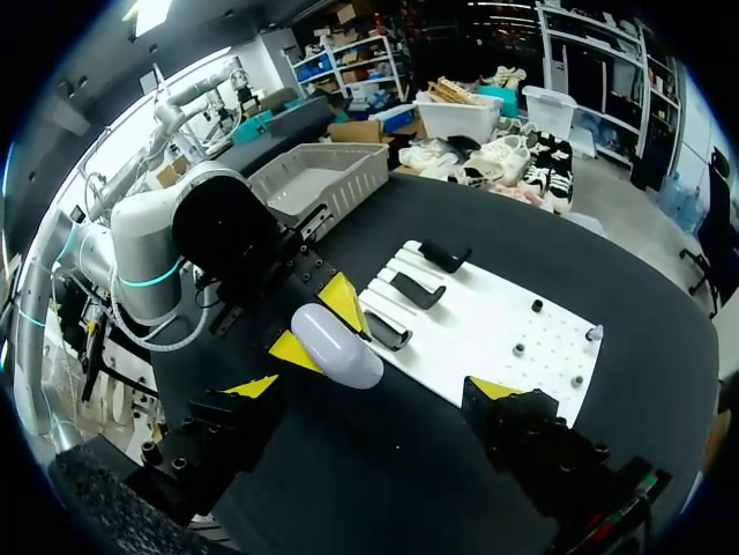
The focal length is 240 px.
Q1. Where along the depth axis is pixel (424, 226), counting from the camera in cm? Roughly is fine.
A1. Around 37 cm

Q2. Would you say pixel (438, 331) sits under 10 cm away from the camera? Return a boolean.
A2. False

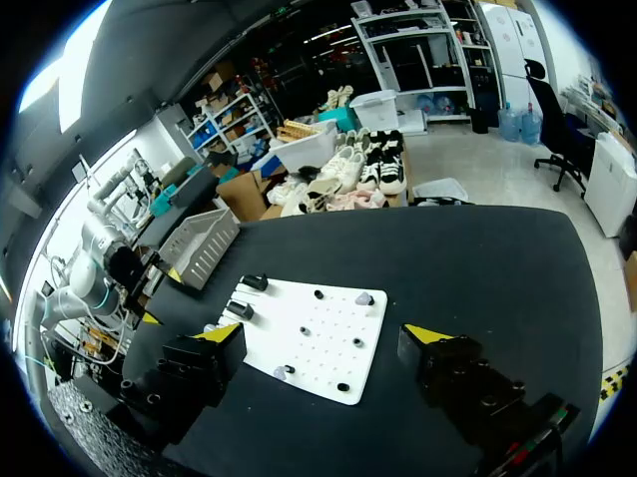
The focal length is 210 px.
Q3. Where along the depth axis is pixel (245, 408), counting from the camera in cm? Roughly is fine.
A3. Around 22 cm

Q4. Would you say pixel (289, 178) sits under 200 cm away from the camera? Return a boolean.
A4. True

